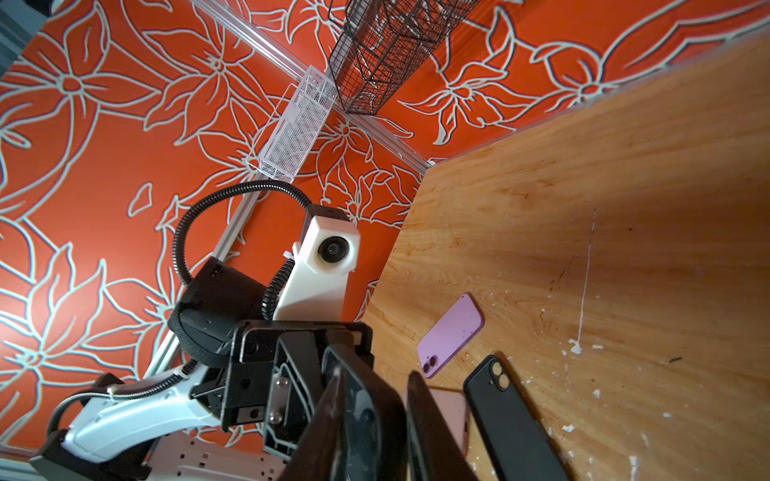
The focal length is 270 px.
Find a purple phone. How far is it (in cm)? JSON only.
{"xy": [461, 323], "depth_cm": 45.6}
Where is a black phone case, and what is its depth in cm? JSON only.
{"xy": [522, 455], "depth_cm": 29.8}
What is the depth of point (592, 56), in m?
0.417
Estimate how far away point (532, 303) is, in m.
0.372
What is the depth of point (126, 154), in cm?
63.3
